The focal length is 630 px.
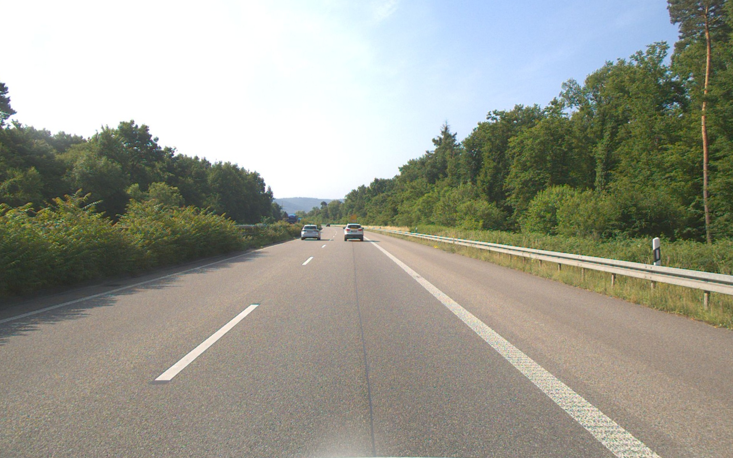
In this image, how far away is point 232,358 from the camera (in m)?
7.27

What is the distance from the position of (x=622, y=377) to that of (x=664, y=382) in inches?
15.5

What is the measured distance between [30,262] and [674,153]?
4547cm

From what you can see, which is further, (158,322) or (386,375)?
(158,322)

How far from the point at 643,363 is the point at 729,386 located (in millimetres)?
1077

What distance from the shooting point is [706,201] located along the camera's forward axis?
41669mm

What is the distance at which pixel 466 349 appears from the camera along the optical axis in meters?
7.85

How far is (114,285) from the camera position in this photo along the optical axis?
16.1 m

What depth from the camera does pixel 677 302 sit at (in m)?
11.6

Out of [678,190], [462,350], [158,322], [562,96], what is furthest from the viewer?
[562,96]

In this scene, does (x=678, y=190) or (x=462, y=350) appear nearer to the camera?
(x=462, y=350)

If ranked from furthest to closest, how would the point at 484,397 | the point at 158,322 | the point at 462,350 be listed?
the point at 158,322 > the point at 462,350 > the point at 484,397

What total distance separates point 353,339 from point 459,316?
9.07 ft

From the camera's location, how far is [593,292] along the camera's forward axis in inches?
576

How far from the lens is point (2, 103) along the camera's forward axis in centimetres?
7621

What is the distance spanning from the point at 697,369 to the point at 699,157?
44.9 meters

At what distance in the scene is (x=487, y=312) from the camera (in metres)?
11.3

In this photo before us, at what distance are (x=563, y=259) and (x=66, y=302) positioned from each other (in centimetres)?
1327

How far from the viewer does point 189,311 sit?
438 inches

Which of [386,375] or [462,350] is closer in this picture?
[386,375]

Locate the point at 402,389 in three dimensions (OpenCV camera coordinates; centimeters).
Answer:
(34, 144, 596)

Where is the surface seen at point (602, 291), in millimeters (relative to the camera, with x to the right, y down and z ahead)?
(5495, 1389, 14660)

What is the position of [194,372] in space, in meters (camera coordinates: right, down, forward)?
(-1.78, 1.42, 6.54)
